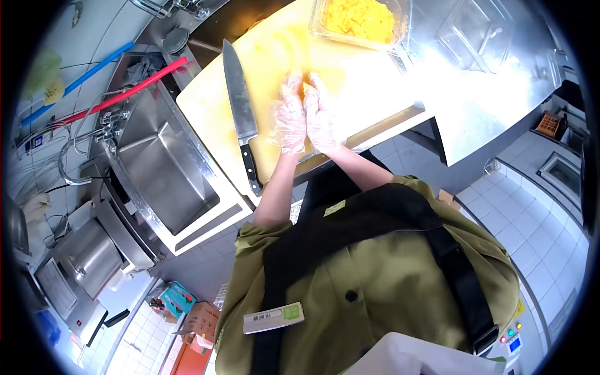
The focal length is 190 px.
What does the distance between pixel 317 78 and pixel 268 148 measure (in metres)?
0.187

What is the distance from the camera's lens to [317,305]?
168mm

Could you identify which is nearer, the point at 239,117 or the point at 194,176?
the point at 239,117

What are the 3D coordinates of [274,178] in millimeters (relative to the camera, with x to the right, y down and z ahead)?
(-52, -18, 353)

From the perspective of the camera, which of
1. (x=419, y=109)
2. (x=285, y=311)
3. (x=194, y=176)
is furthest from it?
(x=194, y=176)

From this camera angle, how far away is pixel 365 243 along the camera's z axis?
0.647 feet

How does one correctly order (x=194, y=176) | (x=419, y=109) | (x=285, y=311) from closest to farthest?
(x=285, y=311) < (x=419, y=109) < (x=194, y=176)

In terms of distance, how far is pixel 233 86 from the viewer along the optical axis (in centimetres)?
35.9

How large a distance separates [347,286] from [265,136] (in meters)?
0.338

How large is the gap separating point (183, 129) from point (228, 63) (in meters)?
0.210

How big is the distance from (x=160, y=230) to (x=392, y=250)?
2.613ft

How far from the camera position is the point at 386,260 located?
0.583ft

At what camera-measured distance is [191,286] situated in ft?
6.755

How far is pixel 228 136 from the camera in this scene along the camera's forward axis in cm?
39.6

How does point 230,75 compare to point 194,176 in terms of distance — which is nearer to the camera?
point 230,75

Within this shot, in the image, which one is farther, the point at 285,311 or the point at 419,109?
the point at 419,109

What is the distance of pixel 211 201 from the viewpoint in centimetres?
88.3

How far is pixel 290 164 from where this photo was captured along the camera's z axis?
35.4cm

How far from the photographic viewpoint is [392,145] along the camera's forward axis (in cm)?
113.7

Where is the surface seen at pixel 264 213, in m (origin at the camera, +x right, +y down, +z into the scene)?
(-0.067, 0.044, 0.334)

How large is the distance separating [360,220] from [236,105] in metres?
0.342

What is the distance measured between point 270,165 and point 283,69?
21.5 cm

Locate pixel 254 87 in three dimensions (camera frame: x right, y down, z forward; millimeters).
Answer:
(-102, -214, 361)
